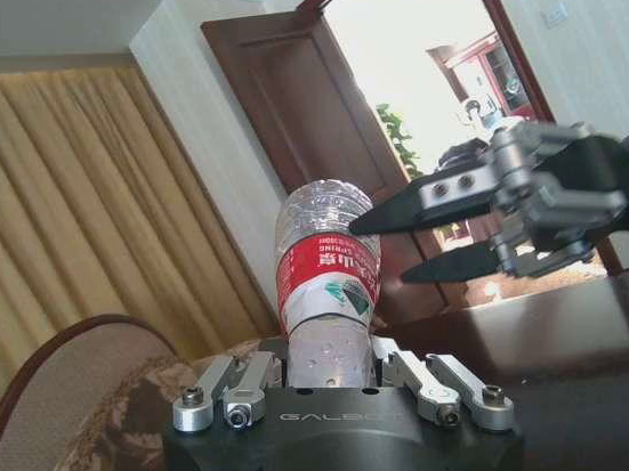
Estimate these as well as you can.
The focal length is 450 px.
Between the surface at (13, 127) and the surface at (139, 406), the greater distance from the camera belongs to the surface at (13, 127).
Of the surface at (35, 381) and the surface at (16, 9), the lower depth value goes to the surface at (35, 381).
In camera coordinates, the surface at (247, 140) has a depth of two hundred fifteen centimetres.
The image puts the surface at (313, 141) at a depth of two hundred twenty-five centimetres.
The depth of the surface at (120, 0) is one hundred ninety-eight centimetres.
